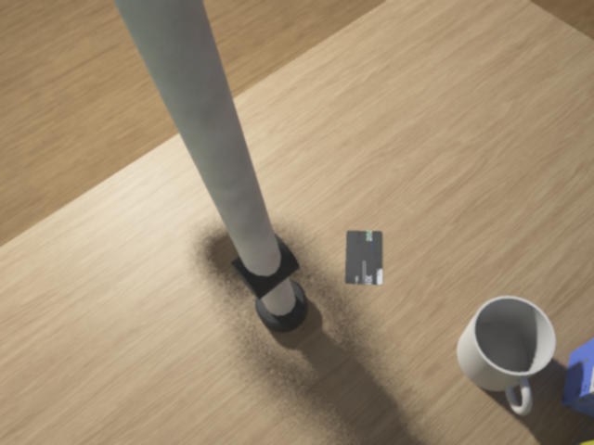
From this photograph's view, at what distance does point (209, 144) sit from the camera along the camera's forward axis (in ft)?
1.093

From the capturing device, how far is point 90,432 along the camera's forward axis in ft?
2.200

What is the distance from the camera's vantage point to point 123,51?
7.594 ft

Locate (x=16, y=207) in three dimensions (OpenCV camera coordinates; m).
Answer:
(-1.067, -0.058, 1.972)

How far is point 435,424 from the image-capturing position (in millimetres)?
626

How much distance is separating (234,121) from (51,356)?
55.7 centimetres

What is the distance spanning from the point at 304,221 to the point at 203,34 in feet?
1.734

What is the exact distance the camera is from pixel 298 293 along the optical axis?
690 mm

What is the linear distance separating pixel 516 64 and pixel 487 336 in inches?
19.90

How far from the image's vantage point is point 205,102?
300mm

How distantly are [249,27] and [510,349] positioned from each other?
79.57 inches

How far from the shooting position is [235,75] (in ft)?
7.132

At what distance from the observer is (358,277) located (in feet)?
2.387

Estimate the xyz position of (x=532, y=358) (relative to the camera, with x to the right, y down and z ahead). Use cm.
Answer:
(29.6, 17.1, 62.3)

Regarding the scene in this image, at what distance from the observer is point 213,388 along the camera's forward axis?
678 millimetres

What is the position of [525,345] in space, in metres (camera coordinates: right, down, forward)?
(0.299, 0.161, 0.647)
